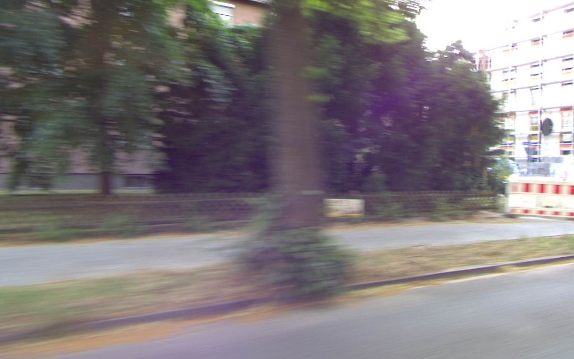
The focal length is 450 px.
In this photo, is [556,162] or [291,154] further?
[556,162]

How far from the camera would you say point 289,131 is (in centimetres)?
569

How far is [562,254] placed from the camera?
730 centimetres

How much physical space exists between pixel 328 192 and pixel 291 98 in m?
5.27

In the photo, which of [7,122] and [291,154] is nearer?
[291,154]

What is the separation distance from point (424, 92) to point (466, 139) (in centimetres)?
306

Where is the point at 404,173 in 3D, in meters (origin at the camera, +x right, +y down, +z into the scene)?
(3.34, -0.15, 12.52)

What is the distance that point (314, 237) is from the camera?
566cm

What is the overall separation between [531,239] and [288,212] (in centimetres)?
524

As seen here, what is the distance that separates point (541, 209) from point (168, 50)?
1071cm

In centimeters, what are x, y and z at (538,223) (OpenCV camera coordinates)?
(611, 104, 1044)

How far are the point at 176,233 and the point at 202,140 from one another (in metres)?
3.76

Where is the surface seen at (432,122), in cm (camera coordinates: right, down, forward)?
(414, -156, 1247)

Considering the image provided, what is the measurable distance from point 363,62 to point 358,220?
4.73 m

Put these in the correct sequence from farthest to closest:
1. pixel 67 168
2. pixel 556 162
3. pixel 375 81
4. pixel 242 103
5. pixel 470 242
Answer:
pixel 556 162
pixel 375 81
pixel 242 103
pixel 67 168
pixel 470 242

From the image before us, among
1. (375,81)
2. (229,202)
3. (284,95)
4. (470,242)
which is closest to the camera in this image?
(284,95)

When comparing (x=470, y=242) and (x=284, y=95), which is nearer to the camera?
(x=284, y=95)

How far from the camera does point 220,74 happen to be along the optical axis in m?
11.9

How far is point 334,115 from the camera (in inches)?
526

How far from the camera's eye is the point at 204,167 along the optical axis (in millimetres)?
11651

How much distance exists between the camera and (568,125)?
33.8 metres

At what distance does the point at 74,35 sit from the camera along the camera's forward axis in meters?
10.3

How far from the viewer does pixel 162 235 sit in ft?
27.5
